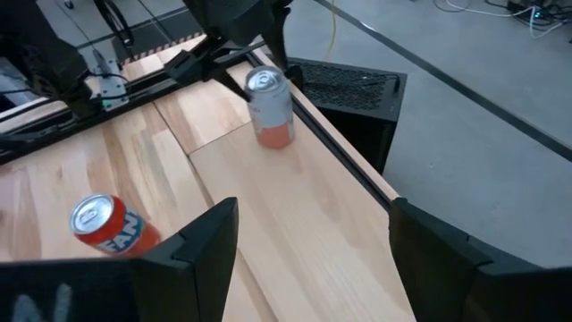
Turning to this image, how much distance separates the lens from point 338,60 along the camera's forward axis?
6.589 ft

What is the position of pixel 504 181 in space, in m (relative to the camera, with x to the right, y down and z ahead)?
(1.015, 0.090, 1.356)

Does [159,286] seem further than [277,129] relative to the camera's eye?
No

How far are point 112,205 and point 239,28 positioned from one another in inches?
10.35

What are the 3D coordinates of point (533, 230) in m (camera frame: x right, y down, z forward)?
(1.025, 0.287, 1.207)

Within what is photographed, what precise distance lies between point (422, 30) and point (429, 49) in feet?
0.783

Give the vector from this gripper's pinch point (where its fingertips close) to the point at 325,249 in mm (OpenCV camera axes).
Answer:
(37, 96, 272)

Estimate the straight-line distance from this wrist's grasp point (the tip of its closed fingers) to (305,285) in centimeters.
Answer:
28.1

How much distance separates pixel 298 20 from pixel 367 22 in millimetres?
551

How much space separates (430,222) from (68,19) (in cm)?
354.8

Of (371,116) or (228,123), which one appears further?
(371,116)

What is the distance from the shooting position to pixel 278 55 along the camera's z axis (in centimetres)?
39.0

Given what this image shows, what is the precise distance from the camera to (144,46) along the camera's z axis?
1.407 meters

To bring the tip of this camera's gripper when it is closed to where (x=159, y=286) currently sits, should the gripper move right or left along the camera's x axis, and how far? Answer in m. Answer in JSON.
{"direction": "left", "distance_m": 0.033}

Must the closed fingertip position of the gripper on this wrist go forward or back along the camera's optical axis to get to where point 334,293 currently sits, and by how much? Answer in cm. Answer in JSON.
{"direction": "forward", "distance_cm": 23.8}

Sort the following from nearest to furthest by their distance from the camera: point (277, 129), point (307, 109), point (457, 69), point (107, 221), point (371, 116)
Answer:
point (107, 221) → point (277, 129) → point (307, 109) → point (371, 116) → point (457, 69)

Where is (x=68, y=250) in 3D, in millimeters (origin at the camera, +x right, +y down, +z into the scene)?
(-355, 142, 459)

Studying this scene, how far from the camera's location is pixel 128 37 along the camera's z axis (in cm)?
137.9

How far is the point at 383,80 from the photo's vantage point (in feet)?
3.314

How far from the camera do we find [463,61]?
74.44 inches

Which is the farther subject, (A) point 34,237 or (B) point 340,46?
(B) point 340,46

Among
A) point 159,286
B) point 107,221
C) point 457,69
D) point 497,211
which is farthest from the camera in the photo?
point 457,69

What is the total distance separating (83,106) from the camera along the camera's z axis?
1.938ft

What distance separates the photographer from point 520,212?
1.257 meters

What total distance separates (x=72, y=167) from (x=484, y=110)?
1890 mm

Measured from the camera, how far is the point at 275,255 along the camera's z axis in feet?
1.255

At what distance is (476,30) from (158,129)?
235.1 cm
